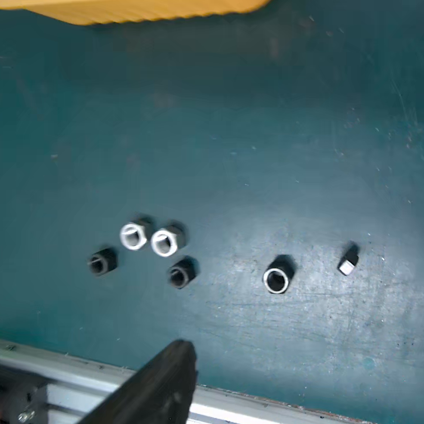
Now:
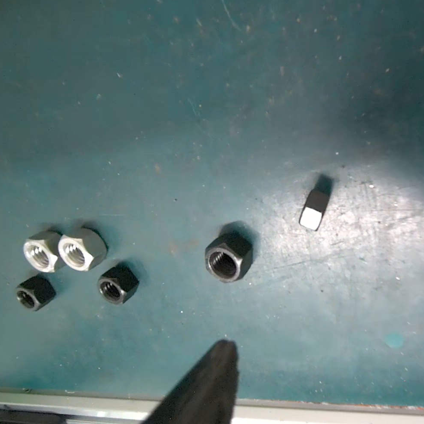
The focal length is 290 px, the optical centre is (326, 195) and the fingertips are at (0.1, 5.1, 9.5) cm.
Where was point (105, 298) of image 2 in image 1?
[169, 281]
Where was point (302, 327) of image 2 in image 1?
[308, 340]
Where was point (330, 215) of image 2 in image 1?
[353, 268]
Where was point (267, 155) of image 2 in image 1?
[327, 221]
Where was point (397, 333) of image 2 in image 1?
[371, 359]
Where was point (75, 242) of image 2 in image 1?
[170, 235]
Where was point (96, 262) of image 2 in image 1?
[175, 253]
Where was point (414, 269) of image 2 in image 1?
[394, 317]
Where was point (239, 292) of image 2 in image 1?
[272, 303]
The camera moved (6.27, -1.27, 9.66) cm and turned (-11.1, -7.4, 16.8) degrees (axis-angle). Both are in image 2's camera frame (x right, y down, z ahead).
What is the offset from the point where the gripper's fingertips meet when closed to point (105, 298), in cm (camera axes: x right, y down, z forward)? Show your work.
Same point in image 1: (169, 281)
Lens distortion: small
With the camera's turn undone = (169, 281) rotated by (11.1, 7.4, -16.8) degrees = (240, 252)
Parallax in x = 240 - 105 = 135 px
Pixels from centre = 240 - 326 = -86 px
Depth = (focal length * move right - pixels from centre * move ahead) / parallax = (290 * 6.27 - (-86) * 9.66) / 135 = (1818.3 - (-830.76)) / 135 = 2649.06 / 135 = 19.6 cm
Right of the camera ~ -15.0 cm
Down from the camera ~ 6.5 cm
Offset = (right, down, depth) - fingertips = (-15.0, 6.5, 19.6) - (0.1, 5.1, 9.5) = (-15.1, 1.4, 10.1) cm
Is that point where the fingertips would close? no
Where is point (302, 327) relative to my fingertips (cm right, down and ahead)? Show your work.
Same point in image 1: (308, 340)
Lens distortion: small
With the camera's turn undone = (308, 340) rotated by (11.1, 7.4, -16.8) degrees = (377, 271)
Parallax in x = 377 - 302 = 75 px
Pixels from centre = 377 - 326 = 51 px
Depth = (focal length * move right - pixels from centre * move ahead) / parallax = (290 * 6.27 - 51 * 9.66) / 75 = (1818.3 - 492.66) / 75 = 1325.64 / 75 = 17.7 cm
Right of the camera ~ -1.5 cm
Down from the camera ~ 7.6 cm
Offset = (right, down, depth) - fingertips = (-1.5, 7.6, 17.7) - (0.1, 5.1, 9.5) = (-1.6, 2.5, 8.2) cm
Is that point where the fingertips would close? no
